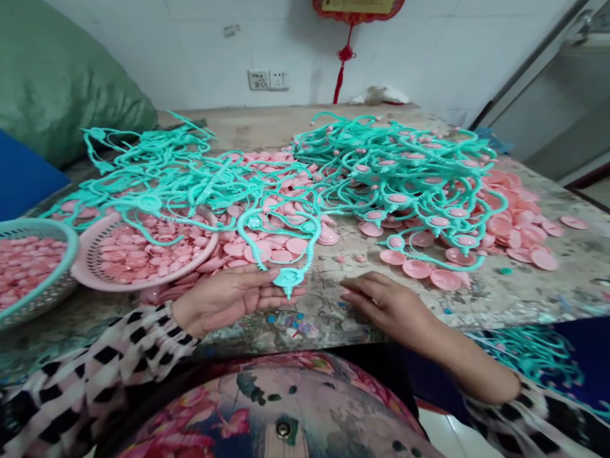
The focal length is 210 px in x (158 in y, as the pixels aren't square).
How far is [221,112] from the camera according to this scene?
0.94 metres

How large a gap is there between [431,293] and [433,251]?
11.2 cm

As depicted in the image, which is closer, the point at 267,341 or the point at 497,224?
the point at 267,341

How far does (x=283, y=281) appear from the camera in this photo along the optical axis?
269mm

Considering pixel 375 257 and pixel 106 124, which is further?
pixel 106 124

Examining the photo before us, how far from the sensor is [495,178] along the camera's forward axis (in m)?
0.54

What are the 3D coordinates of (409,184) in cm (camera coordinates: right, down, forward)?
(19.9, -11.3, 42.5)

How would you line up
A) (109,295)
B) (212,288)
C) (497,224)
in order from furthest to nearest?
(497,224) → (109,295) → (212,288)

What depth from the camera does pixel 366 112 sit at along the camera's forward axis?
0.98 m

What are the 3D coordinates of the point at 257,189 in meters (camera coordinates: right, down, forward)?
(-0.100, -0.108, 0.427)

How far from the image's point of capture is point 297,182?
52.0cm

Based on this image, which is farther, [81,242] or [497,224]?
[497,224]

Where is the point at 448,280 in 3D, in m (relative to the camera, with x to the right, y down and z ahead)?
(0.242, 0.116, 0.388)

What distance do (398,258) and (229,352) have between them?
0.34m

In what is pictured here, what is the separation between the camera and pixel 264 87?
89.9 centimetres

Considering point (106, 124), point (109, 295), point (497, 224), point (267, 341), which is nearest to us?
point (267, 341)

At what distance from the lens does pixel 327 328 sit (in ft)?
1.07

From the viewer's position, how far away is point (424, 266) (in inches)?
15.79

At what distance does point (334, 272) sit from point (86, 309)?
42.9cm

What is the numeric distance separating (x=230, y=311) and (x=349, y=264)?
0.24 metres

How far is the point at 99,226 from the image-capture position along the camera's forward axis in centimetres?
33.9

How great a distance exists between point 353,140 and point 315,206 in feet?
0.81

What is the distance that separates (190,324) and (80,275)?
0.745 feet
